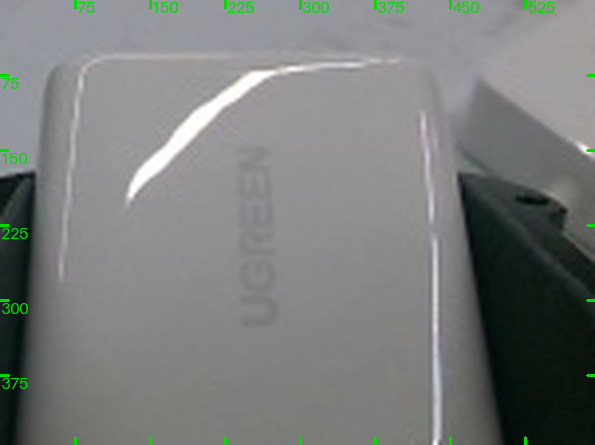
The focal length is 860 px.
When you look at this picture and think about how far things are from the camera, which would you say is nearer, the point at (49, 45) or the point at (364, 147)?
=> point at (364, 147)
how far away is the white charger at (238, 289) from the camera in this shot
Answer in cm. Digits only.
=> 7.9
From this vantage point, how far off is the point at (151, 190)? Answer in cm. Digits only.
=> 8.4
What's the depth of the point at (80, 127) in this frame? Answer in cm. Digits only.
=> 8.9
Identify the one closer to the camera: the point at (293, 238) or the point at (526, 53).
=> point at (293, 238)
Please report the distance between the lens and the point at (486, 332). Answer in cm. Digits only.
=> 8.5
